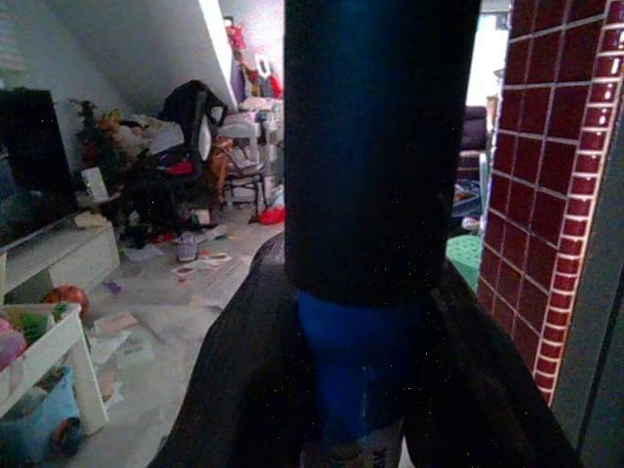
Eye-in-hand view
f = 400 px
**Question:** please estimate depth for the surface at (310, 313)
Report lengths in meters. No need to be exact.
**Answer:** The depth is 0.06 m.

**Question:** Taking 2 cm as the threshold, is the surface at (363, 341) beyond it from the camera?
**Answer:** yes

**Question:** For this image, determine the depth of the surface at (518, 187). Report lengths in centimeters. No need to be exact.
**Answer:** 47 cm.

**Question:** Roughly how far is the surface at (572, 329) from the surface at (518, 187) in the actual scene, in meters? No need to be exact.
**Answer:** Just about 0.17 m.

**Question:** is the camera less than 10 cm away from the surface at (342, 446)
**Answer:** yes

